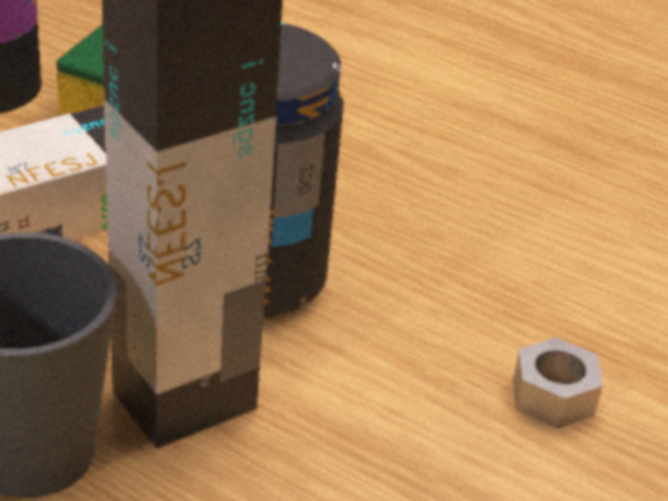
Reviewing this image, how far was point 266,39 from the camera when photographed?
1.533 feet

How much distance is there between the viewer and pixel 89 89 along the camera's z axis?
0.699 m

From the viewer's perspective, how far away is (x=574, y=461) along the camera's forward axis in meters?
0.563

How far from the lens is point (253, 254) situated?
52.0 centimetres

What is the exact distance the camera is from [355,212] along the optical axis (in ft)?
2.248

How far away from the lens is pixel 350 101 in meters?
0.765

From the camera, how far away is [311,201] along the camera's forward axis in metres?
0.583

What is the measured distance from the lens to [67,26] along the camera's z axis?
806mm

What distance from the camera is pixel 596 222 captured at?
694 millimetres
